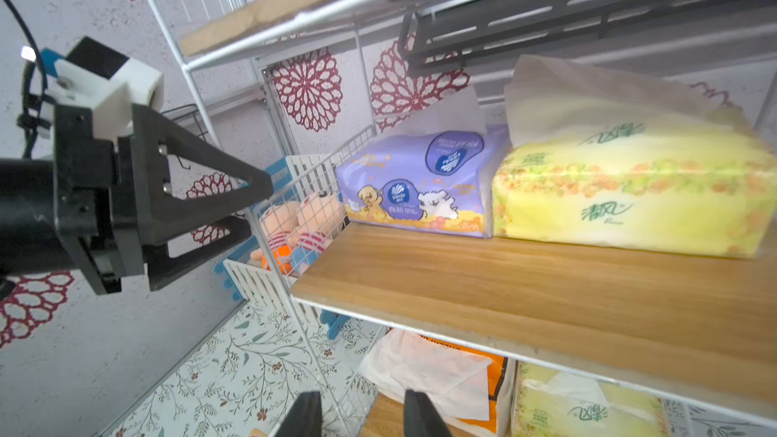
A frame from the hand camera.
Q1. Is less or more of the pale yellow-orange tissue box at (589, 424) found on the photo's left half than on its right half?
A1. Less.

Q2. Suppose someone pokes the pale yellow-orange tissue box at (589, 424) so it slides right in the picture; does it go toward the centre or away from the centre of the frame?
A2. Away from the centre.

